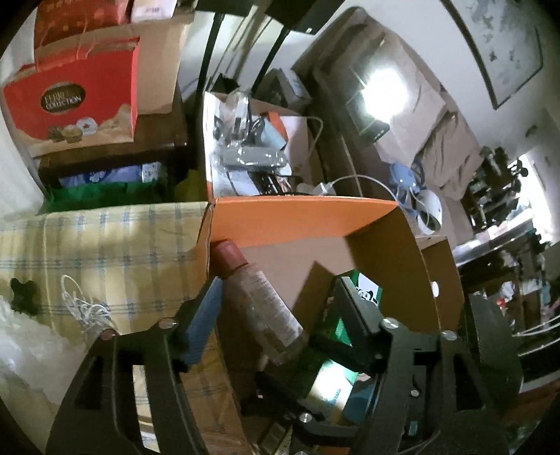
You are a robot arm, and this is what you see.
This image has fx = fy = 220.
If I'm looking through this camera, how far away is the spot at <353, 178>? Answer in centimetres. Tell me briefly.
50.6 centimetres from the camera.
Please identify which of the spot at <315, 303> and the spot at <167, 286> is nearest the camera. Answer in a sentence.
The spot at <167, 286> sits closer.
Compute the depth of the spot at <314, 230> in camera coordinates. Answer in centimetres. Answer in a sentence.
It's roughly 25.3 centimetres from the lens.
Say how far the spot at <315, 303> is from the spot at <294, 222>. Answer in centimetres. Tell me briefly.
Roughly 10.6 centimetres in a straight line.
